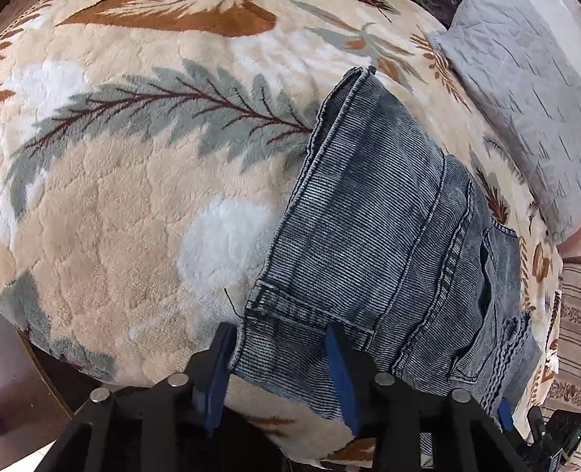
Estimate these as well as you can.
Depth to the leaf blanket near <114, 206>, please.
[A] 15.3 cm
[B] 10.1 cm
B
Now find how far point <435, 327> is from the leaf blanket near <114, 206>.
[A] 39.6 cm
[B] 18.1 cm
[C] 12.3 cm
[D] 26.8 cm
B
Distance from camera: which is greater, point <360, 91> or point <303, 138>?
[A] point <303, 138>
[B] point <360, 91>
A
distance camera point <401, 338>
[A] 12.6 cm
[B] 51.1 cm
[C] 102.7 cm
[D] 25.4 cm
A
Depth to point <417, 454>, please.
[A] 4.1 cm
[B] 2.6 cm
A
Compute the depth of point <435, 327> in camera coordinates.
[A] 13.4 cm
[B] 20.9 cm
A
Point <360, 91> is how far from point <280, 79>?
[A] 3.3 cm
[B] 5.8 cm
B
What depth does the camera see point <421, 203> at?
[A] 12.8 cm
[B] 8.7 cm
A
